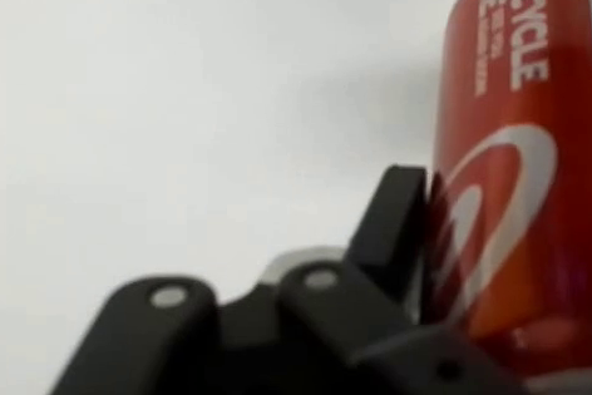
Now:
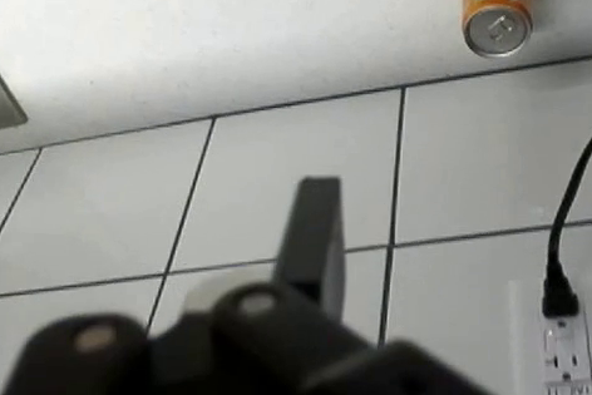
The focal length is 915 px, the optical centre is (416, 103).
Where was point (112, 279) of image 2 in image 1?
hidden
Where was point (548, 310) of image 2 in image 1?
out of view
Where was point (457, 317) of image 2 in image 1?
out of view
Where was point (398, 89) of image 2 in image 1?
out of view
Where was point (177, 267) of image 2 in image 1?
out of view
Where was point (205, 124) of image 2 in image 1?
out of view
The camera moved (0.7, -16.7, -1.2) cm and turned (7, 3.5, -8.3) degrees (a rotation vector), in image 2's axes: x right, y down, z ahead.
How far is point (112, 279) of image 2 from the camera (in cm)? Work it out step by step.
Same point in image 1: hidden, so can't triangulate
Depth by eye ≈ 80.7 cm
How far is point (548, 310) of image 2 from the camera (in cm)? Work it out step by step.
Same point in image 1: out of view, so can't triangulate
Depth by eye ≈ 66.5 cm
